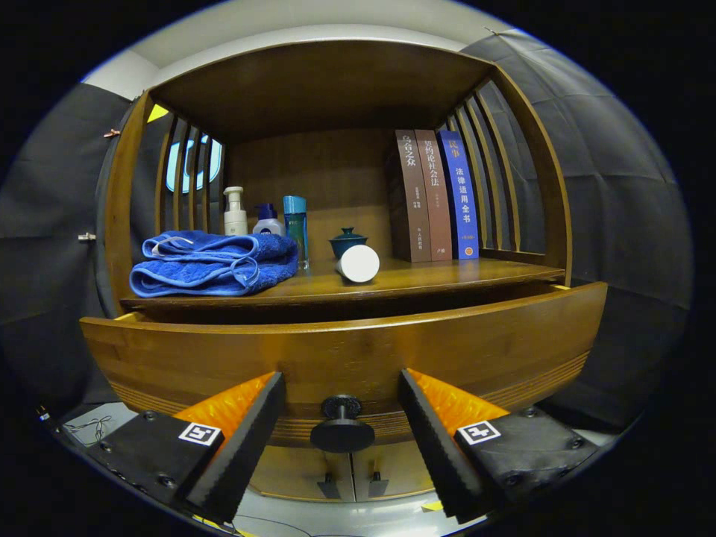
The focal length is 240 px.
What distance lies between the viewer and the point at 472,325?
0.450ft

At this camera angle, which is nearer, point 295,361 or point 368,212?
point 295,361

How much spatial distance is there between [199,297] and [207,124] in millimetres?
442

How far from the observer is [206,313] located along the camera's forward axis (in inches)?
7.57

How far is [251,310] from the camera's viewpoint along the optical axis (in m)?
0.191

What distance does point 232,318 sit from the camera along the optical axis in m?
0.194

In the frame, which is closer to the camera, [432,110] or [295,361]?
[295,361]

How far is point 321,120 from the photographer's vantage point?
45.2cm

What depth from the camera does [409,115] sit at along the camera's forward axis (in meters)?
0.438

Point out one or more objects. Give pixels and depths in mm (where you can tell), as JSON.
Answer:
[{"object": "countertop", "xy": [427, 277]}, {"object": "blue towel", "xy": [215, 262], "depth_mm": 209}, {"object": "white cylinder", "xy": [358, 264], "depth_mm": 230}]

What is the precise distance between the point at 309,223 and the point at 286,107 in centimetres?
30.3

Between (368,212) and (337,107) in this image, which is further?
(368,212)

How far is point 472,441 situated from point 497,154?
0.407 m

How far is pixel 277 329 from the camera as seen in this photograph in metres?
0.133

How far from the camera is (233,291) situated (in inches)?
7.83

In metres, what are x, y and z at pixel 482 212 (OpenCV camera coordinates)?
(0.220, -0.113, 0.381)

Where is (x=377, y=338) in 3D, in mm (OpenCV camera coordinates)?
(12, 46, 133)

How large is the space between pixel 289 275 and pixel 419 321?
0.689ft
